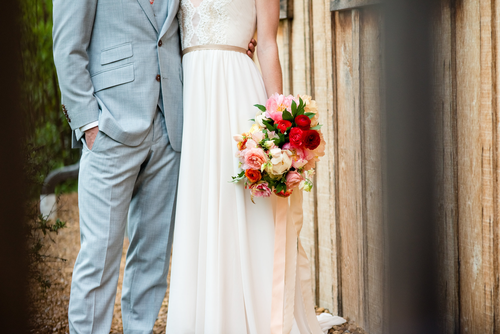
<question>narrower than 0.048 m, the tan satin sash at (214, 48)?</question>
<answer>Yes</answer>
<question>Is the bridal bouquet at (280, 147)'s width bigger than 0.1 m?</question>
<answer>Yes</answer>
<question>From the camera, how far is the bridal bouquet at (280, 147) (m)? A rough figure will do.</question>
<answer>Maybe 2.0 m.</answer>
